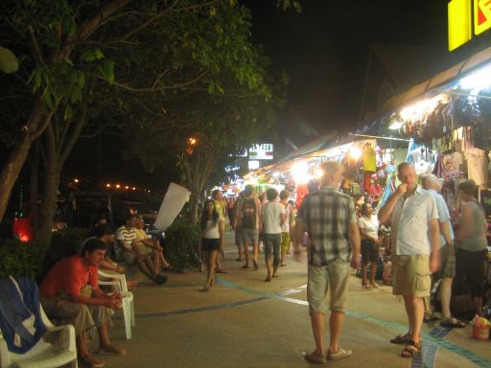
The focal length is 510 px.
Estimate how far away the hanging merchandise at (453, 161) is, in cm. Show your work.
Endpoints: (441, 161), (463, 161)
Physical size ≈ 31.8 cm
Size in the image = 463 - 441 = 22 px
Depth = focal length * physical size / size in the image = 510 * 31.8 / 22 = 737.2 cm
